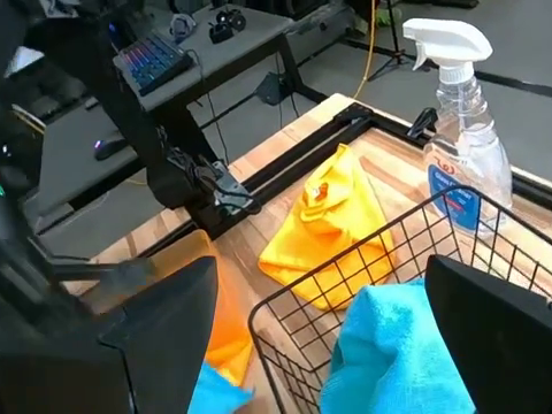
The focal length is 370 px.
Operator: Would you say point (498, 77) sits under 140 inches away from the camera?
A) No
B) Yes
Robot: B
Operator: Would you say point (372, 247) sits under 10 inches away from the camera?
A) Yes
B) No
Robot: B
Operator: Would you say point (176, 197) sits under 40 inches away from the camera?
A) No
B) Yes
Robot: B
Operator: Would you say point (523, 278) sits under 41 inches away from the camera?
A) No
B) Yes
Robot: B
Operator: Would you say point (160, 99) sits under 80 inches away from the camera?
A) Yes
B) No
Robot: A
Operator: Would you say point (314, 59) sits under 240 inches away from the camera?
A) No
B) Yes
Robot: B
